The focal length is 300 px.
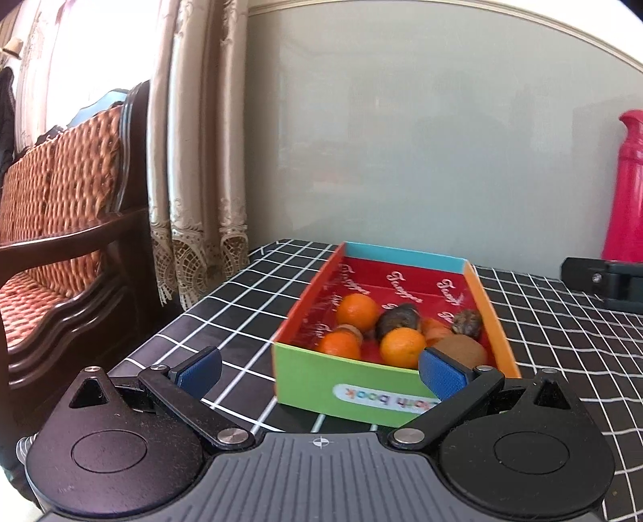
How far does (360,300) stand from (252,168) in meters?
0.47

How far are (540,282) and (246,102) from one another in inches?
28.01

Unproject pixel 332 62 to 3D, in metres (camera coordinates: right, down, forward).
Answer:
(0.024, -0.432, 0.492)

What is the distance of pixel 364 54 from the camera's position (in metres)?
0.47

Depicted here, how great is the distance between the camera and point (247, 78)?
0.55 m

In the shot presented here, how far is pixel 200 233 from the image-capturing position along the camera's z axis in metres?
0.56

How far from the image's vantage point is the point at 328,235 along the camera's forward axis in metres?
0.63

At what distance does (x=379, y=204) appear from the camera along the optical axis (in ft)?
1.88

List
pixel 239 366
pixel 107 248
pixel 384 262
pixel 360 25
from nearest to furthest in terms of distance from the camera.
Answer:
1. pixel 239 366
2. pixel 384 262
3. pixel 360 25
4. pixel 107 248

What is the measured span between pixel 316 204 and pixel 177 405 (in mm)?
577

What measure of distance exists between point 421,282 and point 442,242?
21.2cm

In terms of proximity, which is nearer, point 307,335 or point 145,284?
point 307,335

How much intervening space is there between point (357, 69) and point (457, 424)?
2.014 feet

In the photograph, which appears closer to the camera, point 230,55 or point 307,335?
point 307,335

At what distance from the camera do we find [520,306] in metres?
0.37

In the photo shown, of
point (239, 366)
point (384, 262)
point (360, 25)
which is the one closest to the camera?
point (239, 366)

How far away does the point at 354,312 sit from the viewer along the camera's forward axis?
28.0 cm

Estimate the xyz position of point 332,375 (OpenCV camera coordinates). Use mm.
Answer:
(7, 63, 182)

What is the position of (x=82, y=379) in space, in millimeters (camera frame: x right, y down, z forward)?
(-78, 34, 70)

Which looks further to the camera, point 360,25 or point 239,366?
point 360,25

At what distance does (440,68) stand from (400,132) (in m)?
0.16

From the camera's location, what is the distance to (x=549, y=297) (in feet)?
1.29

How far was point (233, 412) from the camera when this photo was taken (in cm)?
20.2
